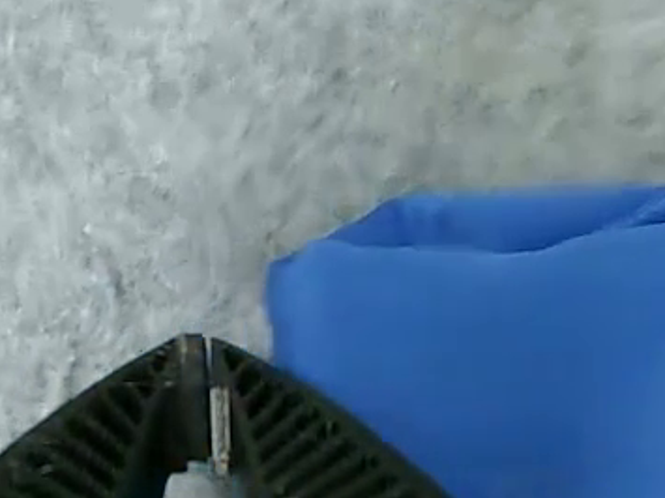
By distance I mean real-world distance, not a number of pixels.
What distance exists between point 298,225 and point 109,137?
0.125 feet

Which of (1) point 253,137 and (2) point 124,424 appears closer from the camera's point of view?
(2) point 124,424

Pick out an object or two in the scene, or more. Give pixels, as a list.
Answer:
- blue shirt (564, 384)

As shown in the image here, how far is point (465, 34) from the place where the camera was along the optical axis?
163 mm

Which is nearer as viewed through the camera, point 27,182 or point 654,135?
point 27,182

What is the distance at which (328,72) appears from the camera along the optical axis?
156mm

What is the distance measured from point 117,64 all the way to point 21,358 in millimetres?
55

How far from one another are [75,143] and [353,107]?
0.167ft

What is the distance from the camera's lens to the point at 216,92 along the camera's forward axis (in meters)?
0.151

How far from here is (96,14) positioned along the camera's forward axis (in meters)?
0.143

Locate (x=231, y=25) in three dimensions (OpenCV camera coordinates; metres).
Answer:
(-0.018, -0.040, 0.150)

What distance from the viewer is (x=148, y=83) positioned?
0.484 feet

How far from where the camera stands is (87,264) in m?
0.149

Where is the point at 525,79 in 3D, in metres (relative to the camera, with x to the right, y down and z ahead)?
(0.037, -0.032, 0.167)

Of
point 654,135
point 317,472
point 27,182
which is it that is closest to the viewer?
point 317,472

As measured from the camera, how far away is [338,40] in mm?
156

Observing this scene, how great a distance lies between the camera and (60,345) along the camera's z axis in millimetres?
149

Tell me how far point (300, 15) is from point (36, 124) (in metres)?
0.051
